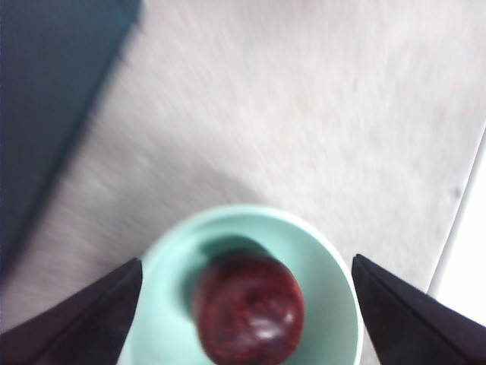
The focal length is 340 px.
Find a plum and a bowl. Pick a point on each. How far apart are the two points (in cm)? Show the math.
Plum: pixel (247, 308), depth ≈ 16.8 cm
Bowl: pixel (326, 266), depth ≈ 18.8 cm
Gap across the image ≈ 4.6 cm
Depth gap = 18.8 - 16.8 = 2.0 cm
Distance = √(gap across the image² + depth gap²) = √(4.6² + 2.0²) = 5.0 cm
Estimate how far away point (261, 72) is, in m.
0.236
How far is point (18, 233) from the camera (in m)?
0.203
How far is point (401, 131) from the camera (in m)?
0.250
